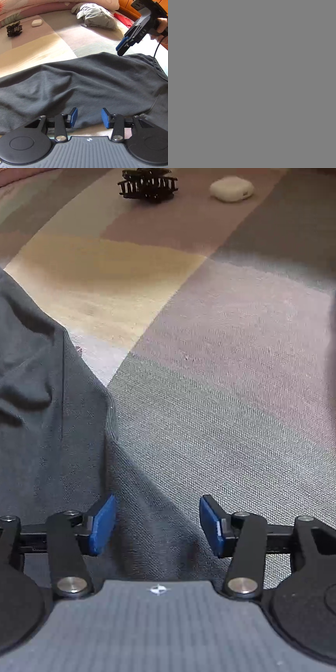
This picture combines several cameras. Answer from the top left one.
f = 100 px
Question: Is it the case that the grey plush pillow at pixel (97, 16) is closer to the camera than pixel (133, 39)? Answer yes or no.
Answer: no

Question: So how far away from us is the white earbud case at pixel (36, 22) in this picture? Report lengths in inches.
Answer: The white earbud case at pixel (36, 22) appears at a camera distance of 13 in.

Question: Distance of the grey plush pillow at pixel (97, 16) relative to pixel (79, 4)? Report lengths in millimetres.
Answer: The 3D distance between pixel (79, 4) and the grey plush pillow at pixel (97, 16) comes to 197 mm.

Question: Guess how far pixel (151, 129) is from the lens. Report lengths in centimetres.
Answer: Measured from the camera, pixel (151, 129) is 6 cm away.

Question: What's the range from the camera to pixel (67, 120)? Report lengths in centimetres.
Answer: Seen from the camera, pixel (67, 120) lies at a depth of 10 cm.

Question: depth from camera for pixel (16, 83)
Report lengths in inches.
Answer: Along the camera's viewing axis, pixel (16, 83) is 7 in out.

